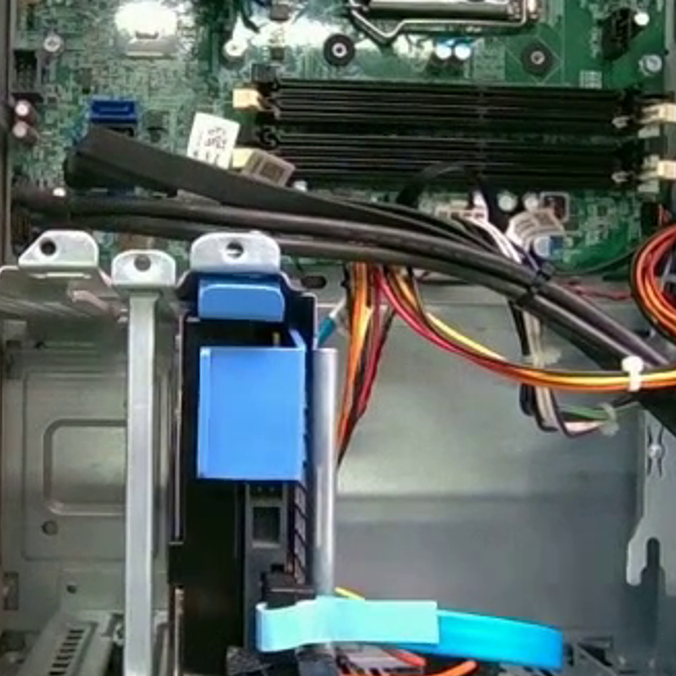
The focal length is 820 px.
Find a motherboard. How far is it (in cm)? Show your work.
Position in the image: (372, 27)
Endpoints: (13, 63), (662, 63)
Size in the image = 662 - 13 = 649 px
Real size ≈ 24.2 cm
Depth = focal length × real size / size in the image = 820 × 24.2 / 649 = 30.6 cm
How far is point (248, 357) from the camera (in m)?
0.160
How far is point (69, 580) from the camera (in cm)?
31.0
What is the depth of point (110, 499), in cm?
31.2
